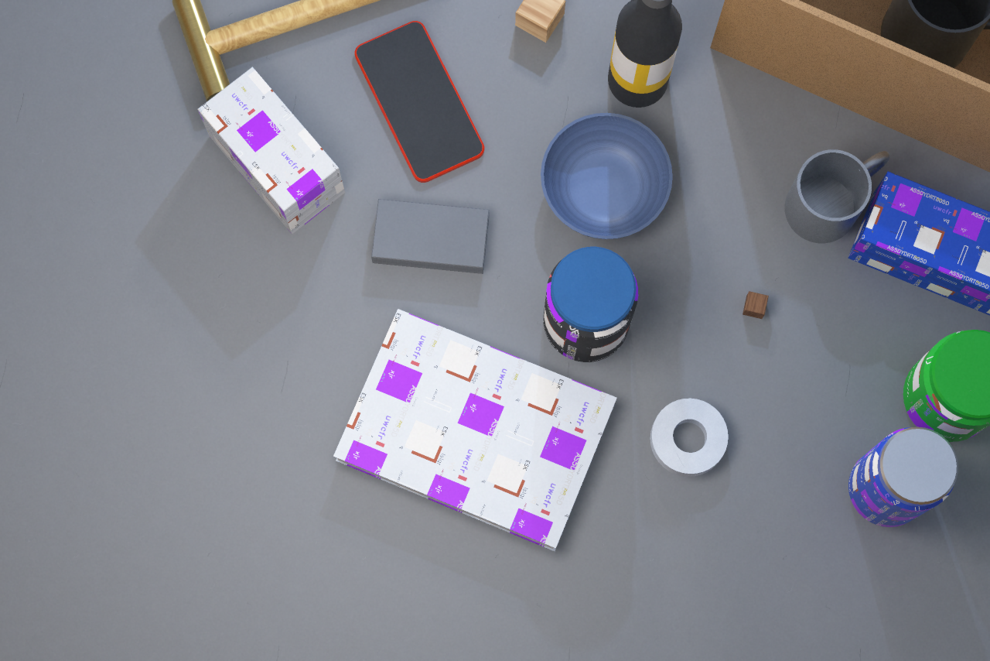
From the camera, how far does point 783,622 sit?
1.764m

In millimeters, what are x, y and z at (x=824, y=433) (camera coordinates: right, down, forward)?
(312, 97, 1804)

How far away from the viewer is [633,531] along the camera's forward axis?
1783 mm

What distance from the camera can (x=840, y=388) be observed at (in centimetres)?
181.4

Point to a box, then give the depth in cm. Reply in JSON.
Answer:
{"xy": [430, 236], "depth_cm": 182.2}

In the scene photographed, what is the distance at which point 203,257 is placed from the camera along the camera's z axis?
1.841 meters

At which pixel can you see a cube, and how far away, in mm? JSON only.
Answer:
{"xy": [755, 305], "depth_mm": 1812}

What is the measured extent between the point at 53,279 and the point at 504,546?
50.4 centimetres

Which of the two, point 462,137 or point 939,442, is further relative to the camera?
point 462,137

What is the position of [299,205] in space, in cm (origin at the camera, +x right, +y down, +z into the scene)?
(-18.3, -11.7, 178.8)

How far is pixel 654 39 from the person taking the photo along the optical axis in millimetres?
1723

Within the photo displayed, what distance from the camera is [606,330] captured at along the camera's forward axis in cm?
170.7

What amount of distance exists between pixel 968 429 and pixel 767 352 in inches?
8.03

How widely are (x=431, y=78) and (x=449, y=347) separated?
0.277 meters

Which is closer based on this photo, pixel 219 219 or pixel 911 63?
pixel 911 63

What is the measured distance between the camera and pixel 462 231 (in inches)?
71.79

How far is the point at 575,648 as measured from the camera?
5.769ft

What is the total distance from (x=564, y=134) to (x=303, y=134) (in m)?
0.252

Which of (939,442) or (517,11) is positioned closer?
(939,442)
